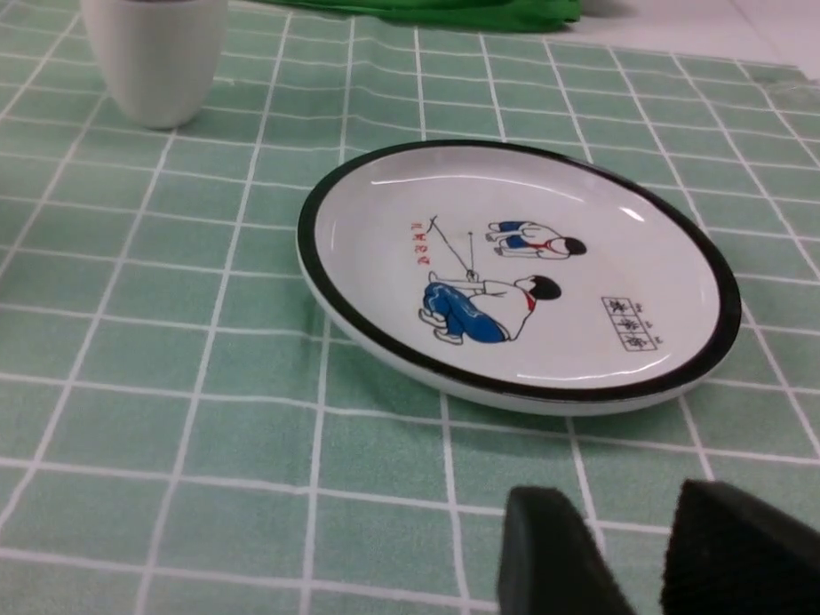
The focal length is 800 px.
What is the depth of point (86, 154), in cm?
42.9
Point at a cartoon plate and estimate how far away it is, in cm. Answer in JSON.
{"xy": [515, 267], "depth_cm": 37.6}
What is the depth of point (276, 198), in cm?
41.3
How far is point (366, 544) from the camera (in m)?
0.261
